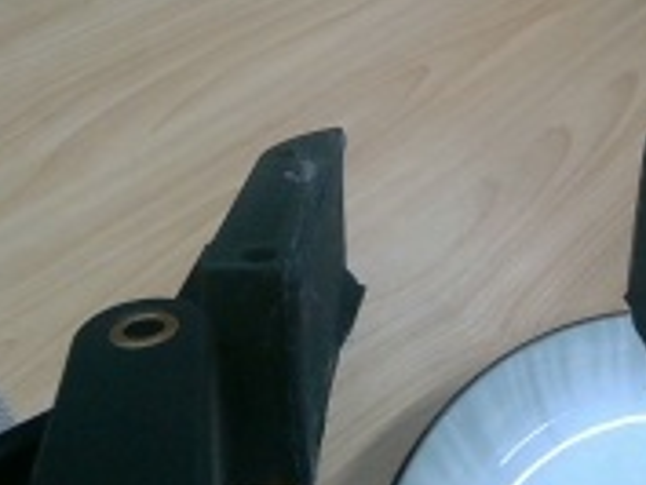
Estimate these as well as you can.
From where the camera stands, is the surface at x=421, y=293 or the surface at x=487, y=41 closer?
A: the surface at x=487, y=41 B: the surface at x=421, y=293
B: the surface at x=421, y=293
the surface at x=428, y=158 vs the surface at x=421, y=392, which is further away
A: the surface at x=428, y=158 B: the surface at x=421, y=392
A: the surface at x=428, y=158
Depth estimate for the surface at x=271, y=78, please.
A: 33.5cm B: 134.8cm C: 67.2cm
A: 33.5cm
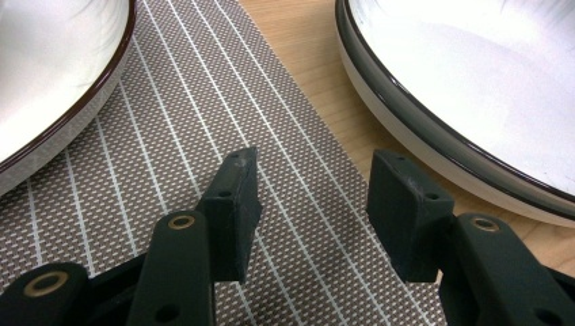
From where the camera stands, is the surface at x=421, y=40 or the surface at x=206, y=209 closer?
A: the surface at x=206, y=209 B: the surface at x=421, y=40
A: the surface at x=206, y=209
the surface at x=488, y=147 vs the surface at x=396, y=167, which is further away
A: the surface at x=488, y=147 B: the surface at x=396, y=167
A: the surface at x=488, y=147
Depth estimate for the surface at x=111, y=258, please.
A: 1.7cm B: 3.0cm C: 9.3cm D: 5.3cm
C: 9.3cm
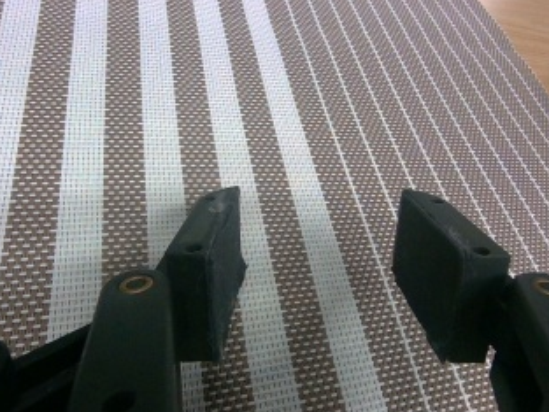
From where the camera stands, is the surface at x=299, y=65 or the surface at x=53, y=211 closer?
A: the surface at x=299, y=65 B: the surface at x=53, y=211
B: the surface at x=53, y=211
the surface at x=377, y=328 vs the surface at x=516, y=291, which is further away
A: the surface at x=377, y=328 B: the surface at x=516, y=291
A: the surface at x=377, y=328
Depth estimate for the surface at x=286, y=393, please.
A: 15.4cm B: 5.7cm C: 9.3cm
C: 9.3cm
